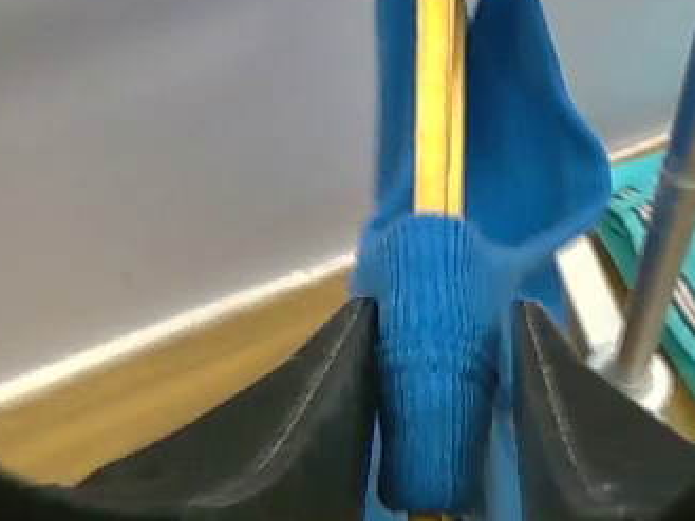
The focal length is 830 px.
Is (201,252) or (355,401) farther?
(201,252)

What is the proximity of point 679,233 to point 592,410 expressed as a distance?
0.997 ft

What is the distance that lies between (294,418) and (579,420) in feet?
0.102

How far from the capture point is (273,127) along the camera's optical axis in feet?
1.696

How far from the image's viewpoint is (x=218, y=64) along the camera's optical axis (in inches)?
18.31

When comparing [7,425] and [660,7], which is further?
[7,425]

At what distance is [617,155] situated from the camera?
662mm

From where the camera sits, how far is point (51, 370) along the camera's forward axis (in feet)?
2.039

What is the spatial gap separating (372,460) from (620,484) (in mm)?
64

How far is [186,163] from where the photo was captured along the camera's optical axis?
1.699ft

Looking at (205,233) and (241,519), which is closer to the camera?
(241,519)

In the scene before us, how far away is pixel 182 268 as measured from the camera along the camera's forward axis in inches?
23.40

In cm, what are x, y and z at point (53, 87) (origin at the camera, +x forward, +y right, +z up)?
(44.3, -14.7, 8.9)

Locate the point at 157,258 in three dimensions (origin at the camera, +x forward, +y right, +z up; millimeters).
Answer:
(575, -123, 2)

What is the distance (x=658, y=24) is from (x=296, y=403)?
0.552m

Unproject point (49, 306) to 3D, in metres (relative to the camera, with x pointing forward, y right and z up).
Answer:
(0.577, -0.190, -0.029)

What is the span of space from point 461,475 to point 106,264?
18.32 inches

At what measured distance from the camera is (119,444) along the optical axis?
23.04 inches

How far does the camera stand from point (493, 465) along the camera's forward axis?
0.453 feet

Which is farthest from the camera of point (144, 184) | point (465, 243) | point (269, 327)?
point (269, 327)

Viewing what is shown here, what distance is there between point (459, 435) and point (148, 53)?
0.361 m

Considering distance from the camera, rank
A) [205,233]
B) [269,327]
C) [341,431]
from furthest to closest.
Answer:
[269,327] → [205,233] → [341,431]

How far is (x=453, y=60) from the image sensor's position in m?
0.157
